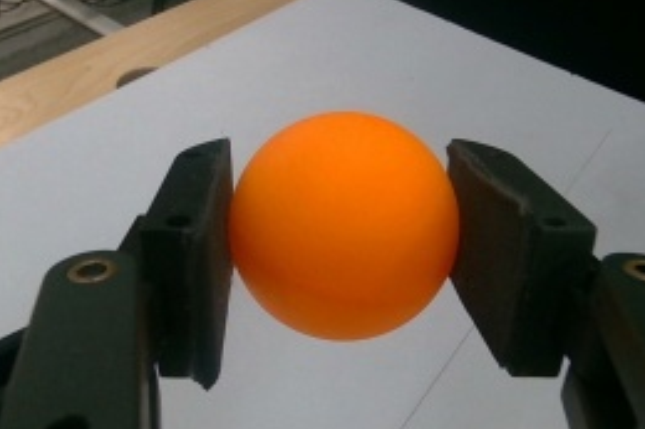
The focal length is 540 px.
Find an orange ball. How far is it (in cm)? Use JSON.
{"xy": [343, 216], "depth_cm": 9.6}
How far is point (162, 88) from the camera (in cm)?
40.6
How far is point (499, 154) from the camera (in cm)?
10.7
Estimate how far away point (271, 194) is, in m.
0.101
